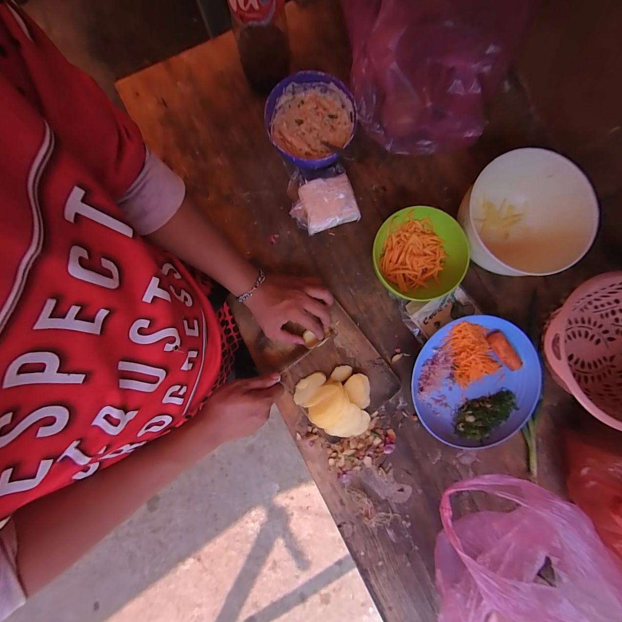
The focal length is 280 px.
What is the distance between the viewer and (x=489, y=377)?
0.491 m

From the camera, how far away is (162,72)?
53.1 centimetres

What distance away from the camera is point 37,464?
0.674 feet

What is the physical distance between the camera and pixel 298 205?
48.5 cm

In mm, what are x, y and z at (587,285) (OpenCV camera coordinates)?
(432, -39, 438)

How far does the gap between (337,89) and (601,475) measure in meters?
0.733

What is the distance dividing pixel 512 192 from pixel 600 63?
19.5 centimetres

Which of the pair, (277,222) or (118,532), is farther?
(118,532)

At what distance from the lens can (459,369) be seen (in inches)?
18.92

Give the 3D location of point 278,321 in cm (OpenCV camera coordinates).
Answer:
(-5.3, 1.8, 44.9)

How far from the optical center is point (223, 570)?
1214 mm

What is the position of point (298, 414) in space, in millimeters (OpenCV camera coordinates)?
(-22, 186, 506)

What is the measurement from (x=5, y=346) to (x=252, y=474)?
4.282 ft

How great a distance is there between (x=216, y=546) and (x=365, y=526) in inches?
44.19

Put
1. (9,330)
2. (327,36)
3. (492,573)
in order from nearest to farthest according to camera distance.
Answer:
(9,330)
(492,573)
(327,36)

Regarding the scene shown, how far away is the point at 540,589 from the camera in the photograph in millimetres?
296

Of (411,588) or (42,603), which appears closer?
(411,588)

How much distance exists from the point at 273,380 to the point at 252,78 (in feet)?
1.862

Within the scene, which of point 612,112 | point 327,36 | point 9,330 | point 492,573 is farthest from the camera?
point 327,36

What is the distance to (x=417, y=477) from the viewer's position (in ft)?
1.623

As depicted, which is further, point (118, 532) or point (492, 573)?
point (118, 532)

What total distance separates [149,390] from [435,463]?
47.8 cm

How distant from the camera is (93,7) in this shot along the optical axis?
1219mm
